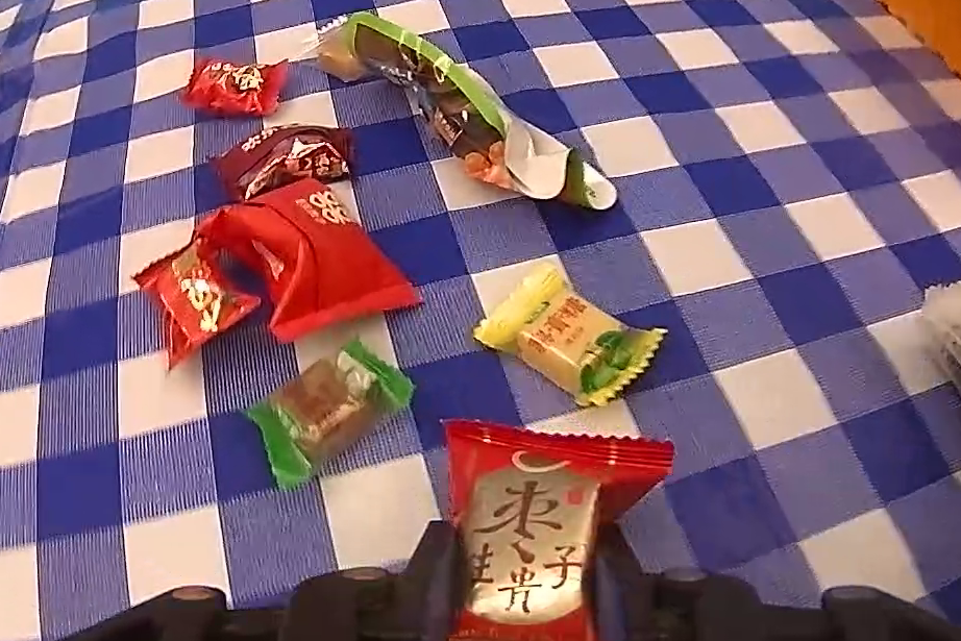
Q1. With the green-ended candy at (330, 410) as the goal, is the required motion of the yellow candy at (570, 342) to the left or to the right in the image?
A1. left

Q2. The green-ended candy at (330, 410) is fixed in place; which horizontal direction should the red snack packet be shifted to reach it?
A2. left

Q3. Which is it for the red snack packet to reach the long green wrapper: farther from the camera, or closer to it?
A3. farther

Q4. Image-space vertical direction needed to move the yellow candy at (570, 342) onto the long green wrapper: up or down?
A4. up

